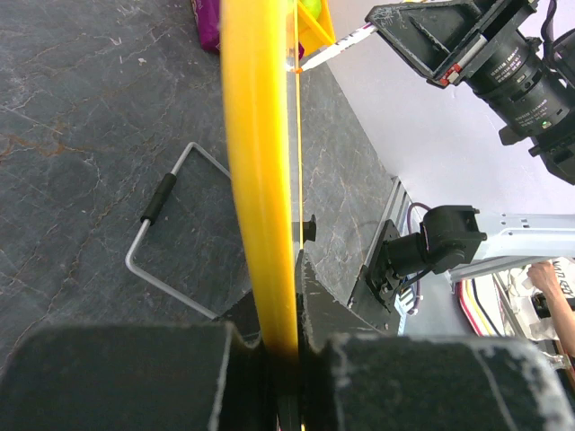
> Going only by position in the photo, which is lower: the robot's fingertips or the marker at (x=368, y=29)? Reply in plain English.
In the photo, the robot's fingertips appear lower than the marker at (x=368, y=29).
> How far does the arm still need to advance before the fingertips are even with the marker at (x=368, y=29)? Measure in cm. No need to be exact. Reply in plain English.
Approximately 25 cm.
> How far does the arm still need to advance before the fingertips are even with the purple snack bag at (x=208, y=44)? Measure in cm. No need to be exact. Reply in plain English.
Approximately 32 cm.
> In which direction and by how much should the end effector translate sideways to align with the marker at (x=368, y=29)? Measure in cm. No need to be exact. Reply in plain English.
From here, 7 cm right.
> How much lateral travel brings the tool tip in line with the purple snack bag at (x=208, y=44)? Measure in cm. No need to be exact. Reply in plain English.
Just about 9 cm left.
